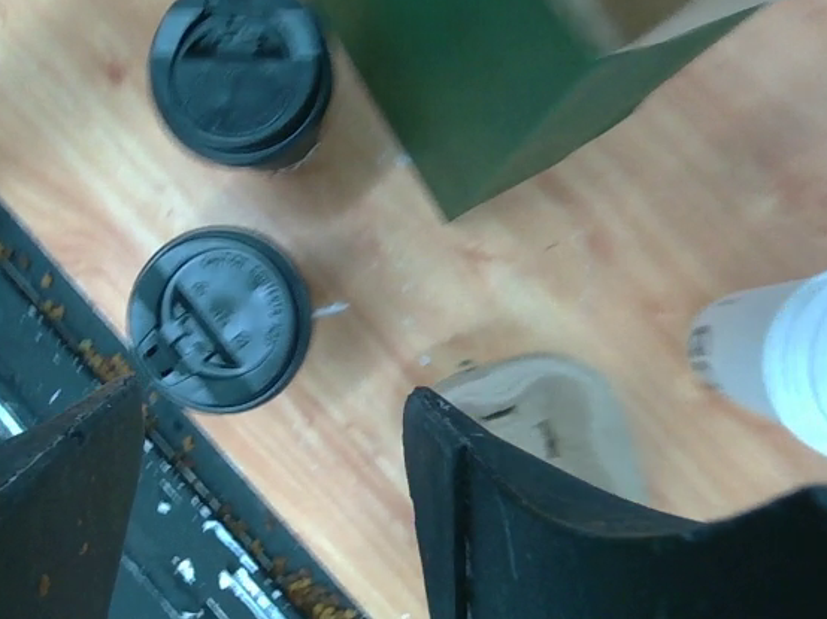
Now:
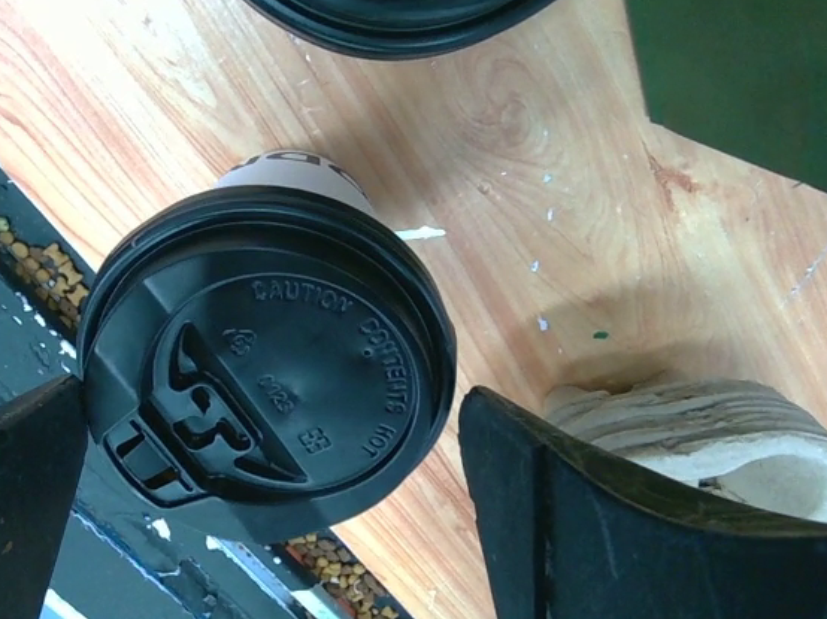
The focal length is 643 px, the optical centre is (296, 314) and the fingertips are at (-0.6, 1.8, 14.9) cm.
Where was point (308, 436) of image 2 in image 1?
[239, 337]
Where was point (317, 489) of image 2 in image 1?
[244, 372]
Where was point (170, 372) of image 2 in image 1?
[170, 314]
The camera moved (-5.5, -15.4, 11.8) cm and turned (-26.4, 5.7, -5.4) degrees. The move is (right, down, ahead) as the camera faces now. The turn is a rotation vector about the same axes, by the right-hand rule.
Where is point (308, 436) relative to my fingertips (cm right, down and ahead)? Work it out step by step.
Same point in image 1: (239, 337)
Lens distortion: small
Without the rotation = (239, 337) rotated by (26.4, -5.7, 5.4) degrees = (177, 11)
Parallax in y = 11 − 436 = -425 px
Pixels from centre = 11 − 314 = -303 px
Depth = (focal length × move down − pixels from centre × move ahead) ÷ parallax = (643 × (-15.4) − (-303) × 11.8) ÷ (-425) = (-9902.2 − (-3575.4)) ÷ (-425) = -6326.8 ÷ (-425) = 14.9 cm
Right of the camera = (x − centre x) × depth ÷ focal length = (308 − 296) × 14.9 ÷ 643 = 0.3 cm
Down from the camera = (y − centre y) × depth ÷ focal length = (436 − 314) × 14.9 ÷ 643 = 2.8 cm
From the fingertips = (right, down, depth) − fingertips = (0.3, 2.8, 14.9) − (-0.6, 1.8, 14.9) = (0.9, 1.0, 0.0) cm
If I closed now, would that point be between the fingertips? yes
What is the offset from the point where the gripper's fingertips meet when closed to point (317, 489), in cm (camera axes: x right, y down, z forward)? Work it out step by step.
Same point in image 1: (244, 372)
Lens distortion: small
Without the rotation = (244, 372) rotated by (26.4, -5.7, 5.4) degrees = (181, 54)
Parallax in y = 54 − 489 = -435 px
Pixels from centre = 54 − 314 = -260 px
Depth = (focal length × move down − pixels from centre × move ahead) ÷ parallax = (643 × (-15.4) − (-260) × 11.8) ÷ (-435) = (-9902.2 − (-3068)) ÷ (-435) = -6834.2 ÷ (-435) = 15.7 cm
Right of the camera = (x − centre x) × depth ÷ focal length = (317 − 296) × 15.7 ÷ 643 = 0.5 cm
Down from the camera = (y − centre y) × depth ÷ focal length = (489 − 314) × 15.7 ÷ 643 = 4.3 cm
From the fingertips = (right, down, depth) − fingertips = (0.5, 4.3, 15.7) − (-0.6, 1.8, 14.9) = (1.1, 2.5, 0.8) cm
If I closed now, would that point be between the fingertips? no
